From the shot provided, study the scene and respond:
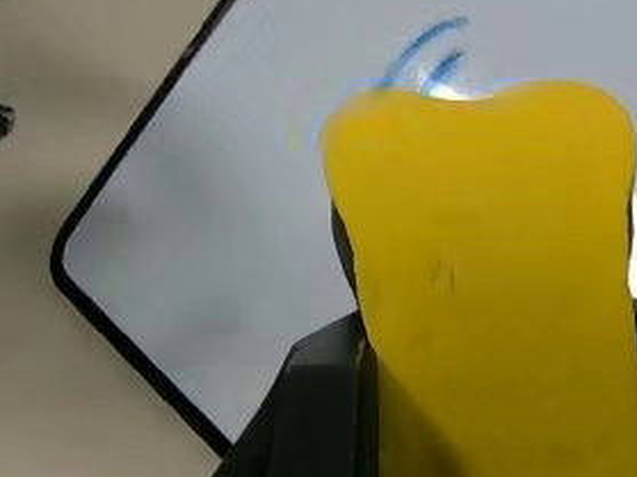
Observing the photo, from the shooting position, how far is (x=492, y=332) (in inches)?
3.33

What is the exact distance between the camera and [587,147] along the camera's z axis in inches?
3.64

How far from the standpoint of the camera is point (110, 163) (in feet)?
0.88

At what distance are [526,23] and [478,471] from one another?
15.4 cm

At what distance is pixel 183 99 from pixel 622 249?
189mm

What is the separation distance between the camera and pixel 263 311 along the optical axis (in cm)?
22.4

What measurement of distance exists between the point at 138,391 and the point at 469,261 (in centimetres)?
16.8

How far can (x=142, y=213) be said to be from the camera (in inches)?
10.01

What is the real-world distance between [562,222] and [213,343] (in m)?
0.15

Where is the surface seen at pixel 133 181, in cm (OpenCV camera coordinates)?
(-5.1, -1.6, 26.0)

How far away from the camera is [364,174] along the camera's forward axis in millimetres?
95

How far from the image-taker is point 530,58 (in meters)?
0.21

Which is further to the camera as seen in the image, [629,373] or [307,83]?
[307,83]

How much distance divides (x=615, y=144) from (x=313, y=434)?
1.77 inches

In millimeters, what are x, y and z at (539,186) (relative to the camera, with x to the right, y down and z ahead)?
(23, -5, 91)

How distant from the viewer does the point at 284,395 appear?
79mm

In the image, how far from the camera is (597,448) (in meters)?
0.08

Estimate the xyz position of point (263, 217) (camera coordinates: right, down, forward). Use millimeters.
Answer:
(-13, -5, 233)
